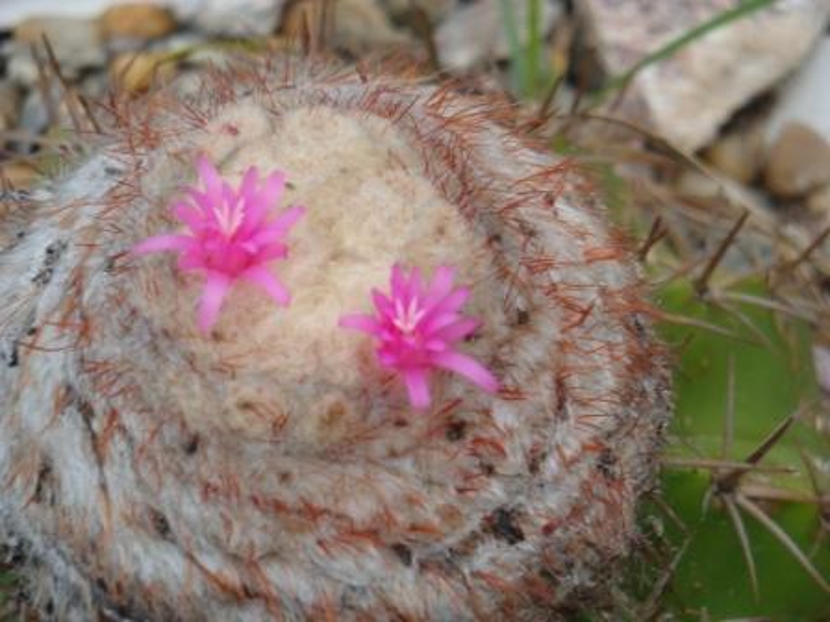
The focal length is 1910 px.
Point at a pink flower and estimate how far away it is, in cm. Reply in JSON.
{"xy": [228, 236], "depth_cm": 21.7}
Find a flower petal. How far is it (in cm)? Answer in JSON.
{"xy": [467, 369], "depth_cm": 21.5}
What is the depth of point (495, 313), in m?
0.23
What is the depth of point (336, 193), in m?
0.23
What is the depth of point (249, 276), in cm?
21.8
